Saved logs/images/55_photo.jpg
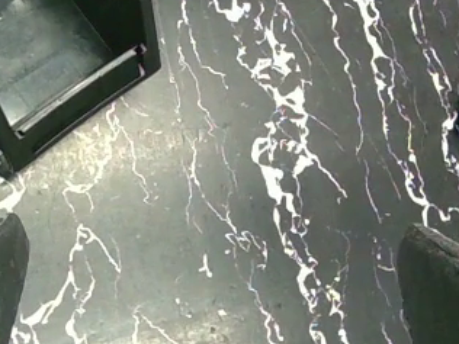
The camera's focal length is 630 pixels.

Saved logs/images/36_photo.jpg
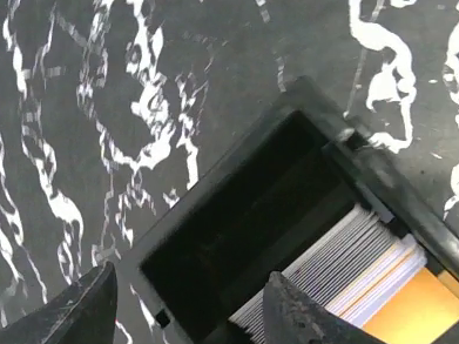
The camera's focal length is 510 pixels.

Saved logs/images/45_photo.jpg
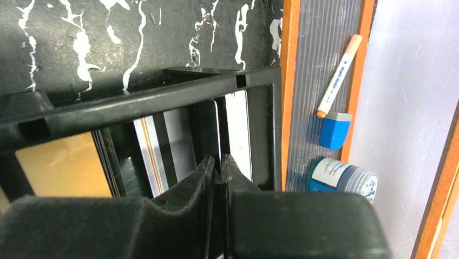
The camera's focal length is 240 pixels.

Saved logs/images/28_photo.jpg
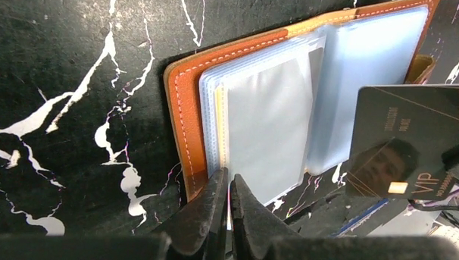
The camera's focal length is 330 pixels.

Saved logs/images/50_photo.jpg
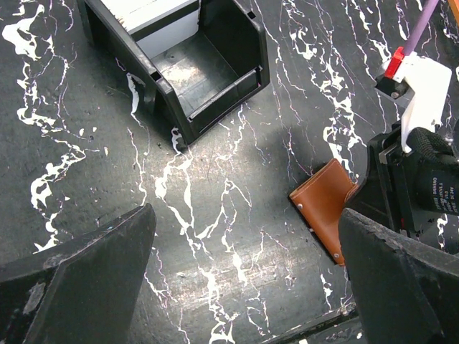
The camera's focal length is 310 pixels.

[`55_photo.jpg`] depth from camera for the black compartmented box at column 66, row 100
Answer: 37.5 cm
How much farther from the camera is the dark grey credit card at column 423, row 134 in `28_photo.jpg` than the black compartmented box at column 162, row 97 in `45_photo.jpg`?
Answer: 5.2 cm
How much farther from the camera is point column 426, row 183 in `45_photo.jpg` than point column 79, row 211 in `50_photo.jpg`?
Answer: 8.2 cm
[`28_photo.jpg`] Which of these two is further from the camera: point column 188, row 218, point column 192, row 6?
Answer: point column 192, row 6
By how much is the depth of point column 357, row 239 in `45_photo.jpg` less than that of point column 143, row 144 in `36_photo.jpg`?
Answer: 29.0 cm
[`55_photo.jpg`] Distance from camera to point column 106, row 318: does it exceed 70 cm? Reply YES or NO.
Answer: NO
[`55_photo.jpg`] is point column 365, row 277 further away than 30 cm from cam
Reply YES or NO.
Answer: YES
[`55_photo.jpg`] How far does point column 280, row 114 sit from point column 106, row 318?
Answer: 20.2 cm
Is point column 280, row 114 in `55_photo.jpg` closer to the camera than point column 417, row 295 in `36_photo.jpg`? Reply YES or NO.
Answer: NO
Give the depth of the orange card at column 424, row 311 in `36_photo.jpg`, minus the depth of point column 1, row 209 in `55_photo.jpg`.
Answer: -19.7 cm
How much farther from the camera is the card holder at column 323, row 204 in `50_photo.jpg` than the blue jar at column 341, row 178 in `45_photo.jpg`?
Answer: 5.0 cm
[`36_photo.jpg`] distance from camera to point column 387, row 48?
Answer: 26.8 cm
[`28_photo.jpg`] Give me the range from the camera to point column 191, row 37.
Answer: 11.7 cm
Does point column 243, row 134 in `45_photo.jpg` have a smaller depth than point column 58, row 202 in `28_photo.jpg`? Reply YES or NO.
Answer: NO
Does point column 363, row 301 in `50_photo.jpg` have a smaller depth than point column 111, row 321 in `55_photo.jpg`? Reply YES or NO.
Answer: YES
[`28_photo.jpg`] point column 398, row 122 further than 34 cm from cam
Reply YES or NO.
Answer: NO
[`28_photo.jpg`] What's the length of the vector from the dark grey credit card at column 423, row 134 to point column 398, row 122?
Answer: 1.3 cm
